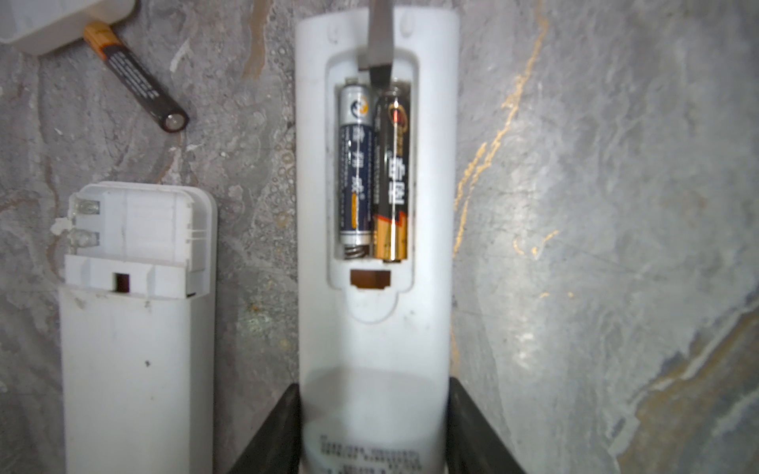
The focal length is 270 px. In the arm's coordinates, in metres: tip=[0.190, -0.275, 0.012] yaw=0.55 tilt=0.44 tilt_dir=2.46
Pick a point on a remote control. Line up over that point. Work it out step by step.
Remote control: at (374, 328)
Where the gripper would land: (368, 398)
Offset right in the picture ~ 0.003 m
Offset up in the picture ~ 0.028 m
Picture right, in the arm's axes = (cos(yaw), sin(yaw)) = (cos(0.55), sin(0.55)) = (0.853, 0.523)
Picture up, in the arm's axes = (-sin(yaw), cos(yaw)) = (-0.523, 0.853)
Move = offset right * picture right + offset up * picture up = 0.003 * (0.853, 0.523) + 0.028 * (-0.523, 0.853) = (-0.012, 0.025) m
Goal = tip + move = (0.190, -0.275) + (-0.012, 0.025) = (0.178, -0.250) m
Distance to move = sqrt((-0.012)**2 + 0.025**2) = 0.028 m
Lined up before the move (within 0.02 m)? 0.028 >= 0.02, so no
